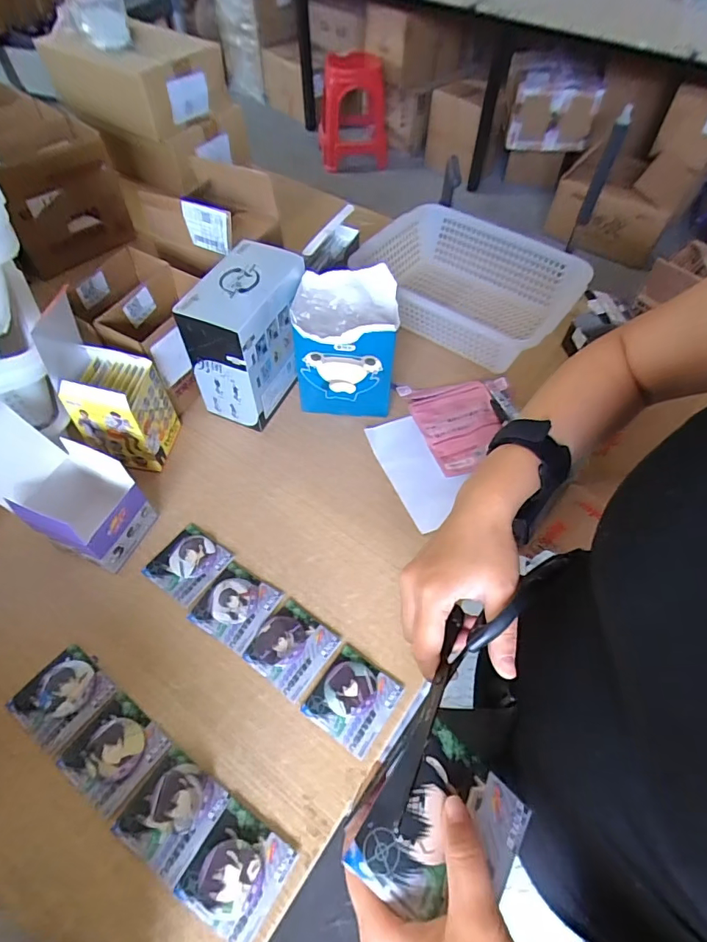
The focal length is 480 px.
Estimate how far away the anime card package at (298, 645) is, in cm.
54.9
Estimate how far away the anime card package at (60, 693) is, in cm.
52.0
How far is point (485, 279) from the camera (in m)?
0.783
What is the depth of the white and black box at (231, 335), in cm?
69.7
